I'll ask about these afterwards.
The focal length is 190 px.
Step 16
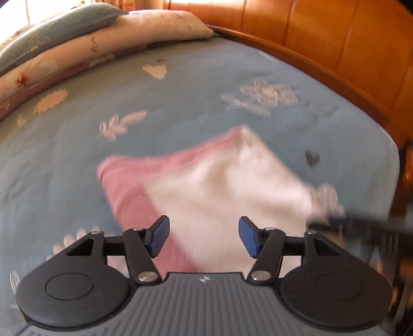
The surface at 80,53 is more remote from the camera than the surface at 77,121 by 13 cm.
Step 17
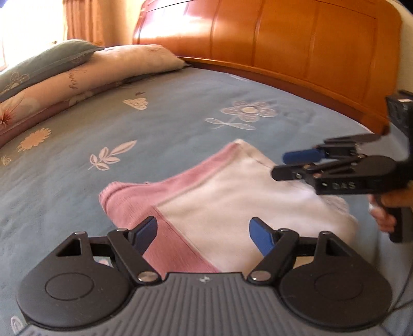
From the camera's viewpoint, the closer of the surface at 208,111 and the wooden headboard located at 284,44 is the surface at 208,111.
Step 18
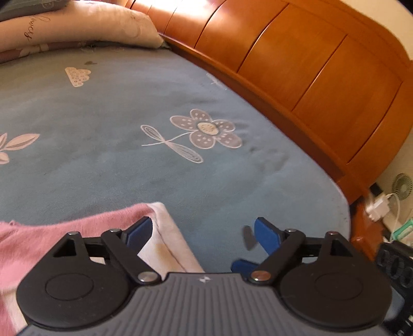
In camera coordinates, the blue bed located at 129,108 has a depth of 34 cm.
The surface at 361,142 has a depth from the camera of 44 cm.
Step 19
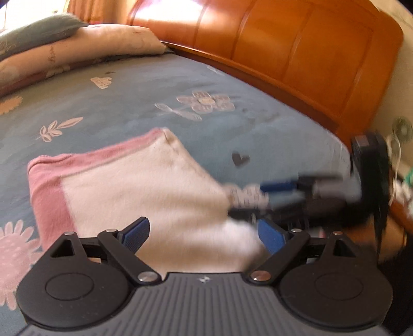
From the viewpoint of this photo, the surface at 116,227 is 17 cm away.
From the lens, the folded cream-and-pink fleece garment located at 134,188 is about 22 cm away.
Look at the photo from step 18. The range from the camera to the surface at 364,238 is 36 cm.
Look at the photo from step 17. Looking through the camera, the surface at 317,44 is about 50 cm away.
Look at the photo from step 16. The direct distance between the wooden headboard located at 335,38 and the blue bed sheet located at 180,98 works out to 61 cm.
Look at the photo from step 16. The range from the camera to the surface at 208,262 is 17 cm.
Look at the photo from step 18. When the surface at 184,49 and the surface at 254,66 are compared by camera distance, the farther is the surface at 184,49.
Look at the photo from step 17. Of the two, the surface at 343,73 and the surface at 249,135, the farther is the surface at 343,73.
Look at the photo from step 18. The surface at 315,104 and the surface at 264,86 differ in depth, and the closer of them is the surface at 315,104.
